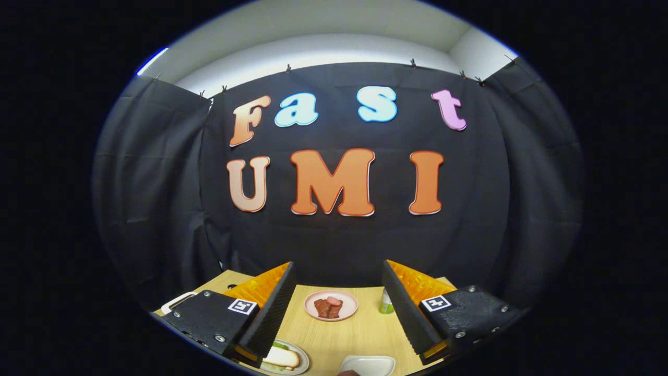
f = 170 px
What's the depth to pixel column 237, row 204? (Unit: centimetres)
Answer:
83
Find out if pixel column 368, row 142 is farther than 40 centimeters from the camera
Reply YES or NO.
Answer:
YES
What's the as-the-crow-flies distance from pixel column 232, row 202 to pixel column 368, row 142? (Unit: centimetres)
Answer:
81
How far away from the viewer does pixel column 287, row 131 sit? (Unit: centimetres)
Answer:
76
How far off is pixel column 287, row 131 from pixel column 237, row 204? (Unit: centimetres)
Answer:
53
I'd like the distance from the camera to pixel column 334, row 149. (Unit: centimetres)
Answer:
72
